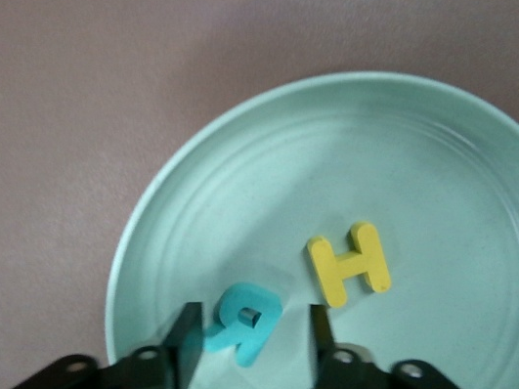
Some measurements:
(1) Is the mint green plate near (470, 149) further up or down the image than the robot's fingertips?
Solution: The mint green plate near (470, 149) is further up in the image.
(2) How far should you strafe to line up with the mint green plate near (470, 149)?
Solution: Measured sideways from the fingers, the position of the mint green plate near (470, 149) is 91mm right.
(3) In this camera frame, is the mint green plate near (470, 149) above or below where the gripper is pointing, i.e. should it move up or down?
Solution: To aim directly at the mint green plate near (470, 149), the end effector must shift, in its own camera frame, up.
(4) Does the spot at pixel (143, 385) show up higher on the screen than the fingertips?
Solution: No.
